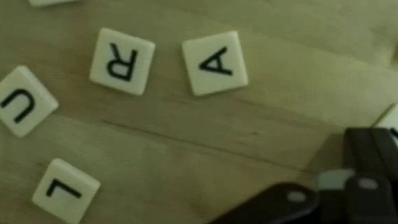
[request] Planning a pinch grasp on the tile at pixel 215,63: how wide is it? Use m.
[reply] 0.020 meters.
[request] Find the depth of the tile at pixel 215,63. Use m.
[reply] 0.169 meters.
